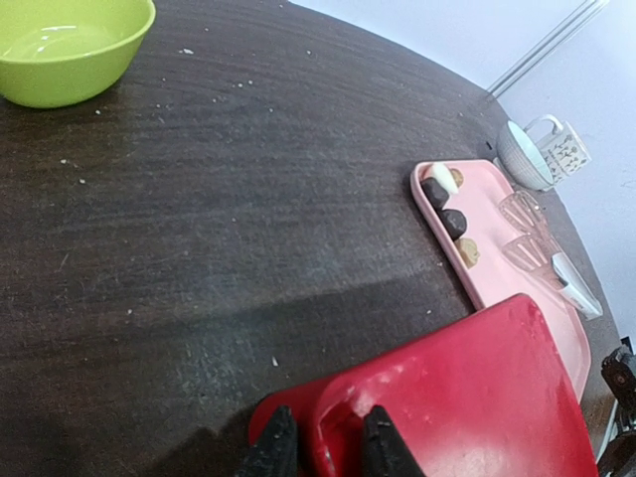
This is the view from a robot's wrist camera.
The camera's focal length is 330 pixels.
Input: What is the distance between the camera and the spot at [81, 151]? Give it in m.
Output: Around 0.144 m.
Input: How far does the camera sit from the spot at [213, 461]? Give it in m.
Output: Around 0.117 m.
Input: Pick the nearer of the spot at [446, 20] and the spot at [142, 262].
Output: The spot at [142, 262].
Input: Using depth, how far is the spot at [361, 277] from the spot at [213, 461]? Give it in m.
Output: Around 0.135 m.
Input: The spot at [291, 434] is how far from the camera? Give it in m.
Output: Around 0.079 m.
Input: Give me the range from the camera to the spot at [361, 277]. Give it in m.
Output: Around 0.207 m.
